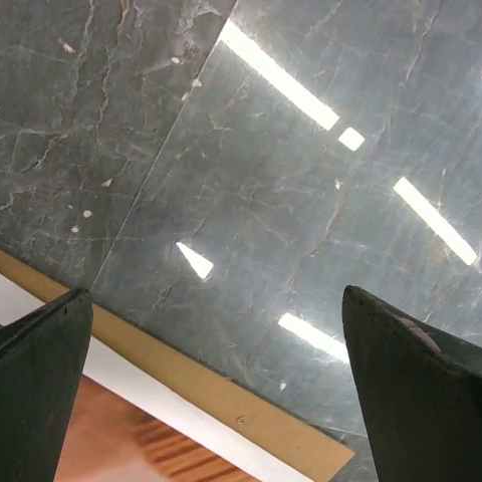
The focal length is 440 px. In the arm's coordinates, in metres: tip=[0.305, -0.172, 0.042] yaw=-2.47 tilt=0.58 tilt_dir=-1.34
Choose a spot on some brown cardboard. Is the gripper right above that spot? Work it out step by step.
Brown cardboard: at (283, 436)
Where the gripper would land: (194, 259)
Offset right in the picture ≈ 0.047 m
Offset up in the picture ≈ -0.109 m
Picture right, in the arm's axes = (cos(yaw), sin(yaw)) = (cos(-2.47), sin(-2.47)) = (-0.783, -0.622)
Picture up, in the arm's axes = (-sin(yaw), cos(yaw)) = (0.622, -0.783)
Move = offset right × picture right + offset up × picture up = 0.047 × (-0.783, -0.622) + (-0.109) × (0.622, -0.783) = (-0.105, 0.056) m
New position = tip + move = (0.305, -0.172) + (-0.105, 0.056) = (0.200, -0.116) m
Distance to move = √((-0.105)² + 0.056²) = 0.119 m
Lined up (within 0.02 m)? 0.119 ≥ 0.02, so no
